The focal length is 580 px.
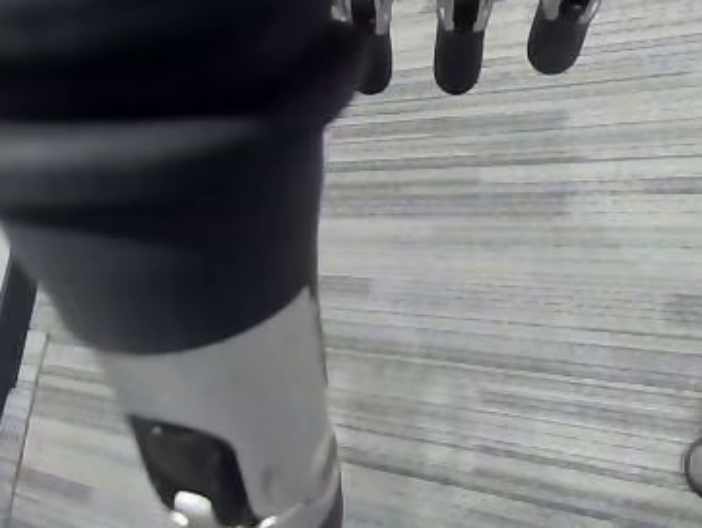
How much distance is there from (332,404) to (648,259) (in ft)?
1.249

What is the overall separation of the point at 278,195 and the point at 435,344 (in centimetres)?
60.7

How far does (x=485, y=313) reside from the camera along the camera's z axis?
629mm

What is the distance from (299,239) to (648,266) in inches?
22.54

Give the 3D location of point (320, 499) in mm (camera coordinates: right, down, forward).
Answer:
(-6, 48, 124)

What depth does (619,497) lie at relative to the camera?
0.544 m

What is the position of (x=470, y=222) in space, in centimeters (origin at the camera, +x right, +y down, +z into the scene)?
(13.7, -4.8, 65.5)

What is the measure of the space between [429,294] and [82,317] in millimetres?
600

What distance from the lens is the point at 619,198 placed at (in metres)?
0.582

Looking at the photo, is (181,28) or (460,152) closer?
(181,28)

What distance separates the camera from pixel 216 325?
0.074 m

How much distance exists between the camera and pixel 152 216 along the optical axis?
0.057 meters

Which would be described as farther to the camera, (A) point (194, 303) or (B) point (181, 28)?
(A) point (194, 303)

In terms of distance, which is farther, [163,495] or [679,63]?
[679,63]

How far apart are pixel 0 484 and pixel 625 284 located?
962mm

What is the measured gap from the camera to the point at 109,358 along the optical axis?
0.271 feet

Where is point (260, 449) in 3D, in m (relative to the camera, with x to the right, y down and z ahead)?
(-0.015, 0.031, 0.102)

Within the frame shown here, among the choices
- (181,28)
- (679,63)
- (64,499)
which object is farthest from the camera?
(64,499)

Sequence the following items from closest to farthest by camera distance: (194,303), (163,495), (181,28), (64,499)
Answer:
(181,28) → (194,303) → (163,495) → (64,499)

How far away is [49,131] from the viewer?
0.055 metres

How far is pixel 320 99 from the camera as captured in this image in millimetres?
60

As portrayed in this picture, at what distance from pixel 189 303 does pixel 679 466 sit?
58.3 centimetres

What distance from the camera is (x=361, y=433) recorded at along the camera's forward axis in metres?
0.676
